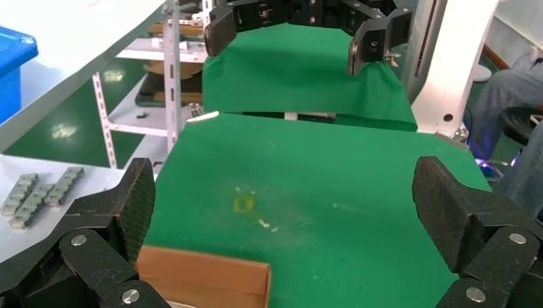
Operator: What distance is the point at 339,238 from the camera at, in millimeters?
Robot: 627 millimeters.
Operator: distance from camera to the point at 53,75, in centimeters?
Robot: 39.9 centimeters.
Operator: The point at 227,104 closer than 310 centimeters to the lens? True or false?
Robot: True.
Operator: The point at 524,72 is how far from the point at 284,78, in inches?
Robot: 51.6 inches.
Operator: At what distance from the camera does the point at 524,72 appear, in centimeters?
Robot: 196.5 centimeters.
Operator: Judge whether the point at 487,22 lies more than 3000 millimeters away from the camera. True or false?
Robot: False.
